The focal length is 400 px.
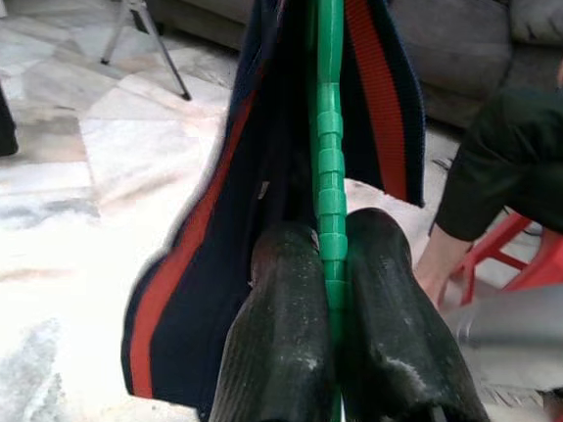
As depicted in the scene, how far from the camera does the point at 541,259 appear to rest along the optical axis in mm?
668

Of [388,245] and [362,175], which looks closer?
[388,245]

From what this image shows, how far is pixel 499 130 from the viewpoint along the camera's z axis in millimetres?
621

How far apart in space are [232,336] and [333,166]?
4.2 cm

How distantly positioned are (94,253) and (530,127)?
0.954 metres

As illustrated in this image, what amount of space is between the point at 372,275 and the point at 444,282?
0.785 m

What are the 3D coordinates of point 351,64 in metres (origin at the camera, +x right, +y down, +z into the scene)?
(0.018, -0.038, 0.102)

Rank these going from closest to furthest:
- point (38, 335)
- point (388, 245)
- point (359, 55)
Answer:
point (388, 245) → point (359, 55) → point (38, 335)

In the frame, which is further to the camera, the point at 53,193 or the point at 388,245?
the point at 53,193

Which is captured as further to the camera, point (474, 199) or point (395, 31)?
point (474, 199)

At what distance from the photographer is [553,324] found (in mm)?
312

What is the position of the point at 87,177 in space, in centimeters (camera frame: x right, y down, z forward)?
(-55.2, -9.5, 113.8)

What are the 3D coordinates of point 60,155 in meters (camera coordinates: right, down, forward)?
(-0.656, -0.166, 1.187)

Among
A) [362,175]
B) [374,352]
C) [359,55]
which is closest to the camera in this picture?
[374,352]

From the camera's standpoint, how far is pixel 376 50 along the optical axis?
9.5 cm

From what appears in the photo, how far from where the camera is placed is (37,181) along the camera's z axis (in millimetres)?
1103

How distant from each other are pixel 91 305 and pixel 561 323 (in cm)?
87.1

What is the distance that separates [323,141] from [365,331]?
0.152 ft

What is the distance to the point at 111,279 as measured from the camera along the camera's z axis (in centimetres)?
93.0

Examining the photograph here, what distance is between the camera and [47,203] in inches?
41.64

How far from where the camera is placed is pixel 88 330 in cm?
84.1

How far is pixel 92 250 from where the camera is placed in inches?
38.43

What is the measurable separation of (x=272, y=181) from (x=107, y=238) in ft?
3.194
